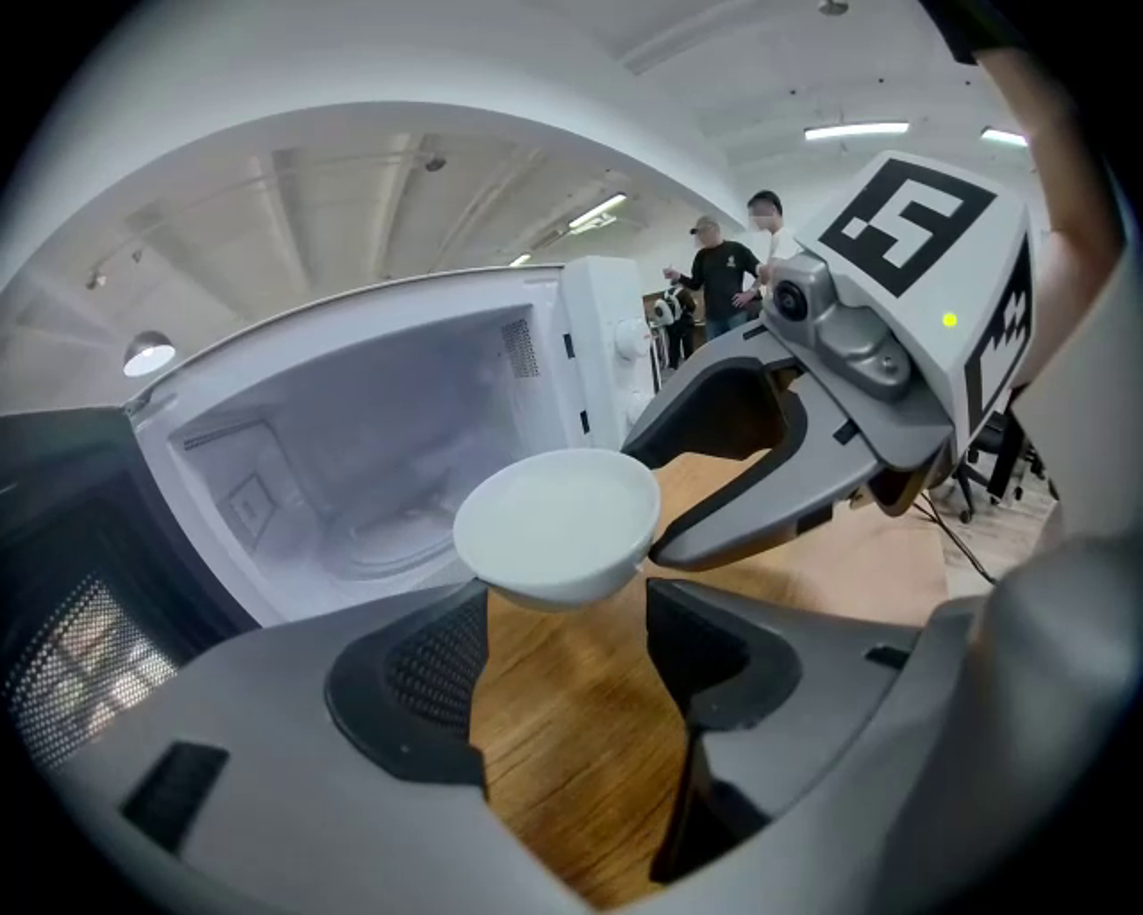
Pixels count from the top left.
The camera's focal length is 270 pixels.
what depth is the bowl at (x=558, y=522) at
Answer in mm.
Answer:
It's 118 mm away.
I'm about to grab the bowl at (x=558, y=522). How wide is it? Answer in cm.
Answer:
Around 8.6 cm, I'd say.
